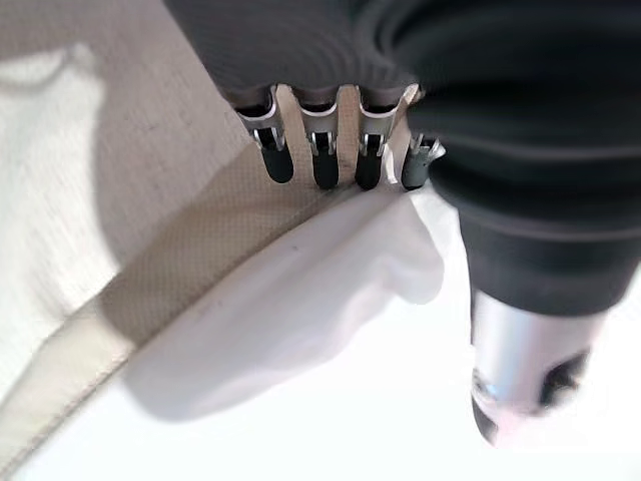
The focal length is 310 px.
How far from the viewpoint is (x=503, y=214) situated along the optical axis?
0.066 m

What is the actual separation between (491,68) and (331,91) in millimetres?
64

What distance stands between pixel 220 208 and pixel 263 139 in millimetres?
52

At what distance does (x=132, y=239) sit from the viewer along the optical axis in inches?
7.45

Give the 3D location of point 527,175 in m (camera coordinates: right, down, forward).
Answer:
(0.038, -0.016, 0.061)

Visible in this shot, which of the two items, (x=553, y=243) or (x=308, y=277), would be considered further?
(x=308, y=277)

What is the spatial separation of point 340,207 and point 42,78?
0.663 ft

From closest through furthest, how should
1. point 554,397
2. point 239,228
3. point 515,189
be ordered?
point 515,189
point 554,397
point 239,228

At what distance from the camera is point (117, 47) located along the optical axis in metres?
0.194

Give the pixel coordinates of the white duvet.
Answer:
(330, 300)

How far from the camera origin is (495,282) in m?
0.079

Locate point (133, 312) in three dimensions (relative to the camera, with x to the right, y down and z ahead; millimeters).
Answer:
(-99, 27, 161)

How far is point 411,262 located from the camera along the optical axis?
174 millimetres

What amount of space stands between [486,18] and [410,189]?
119mm

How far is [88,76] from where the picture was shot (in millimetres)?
193

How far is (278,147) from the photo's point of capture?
0.136m

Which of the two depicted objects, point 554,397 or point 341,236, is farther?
point 341,236

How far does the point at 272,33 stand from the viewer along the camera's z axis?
69mm
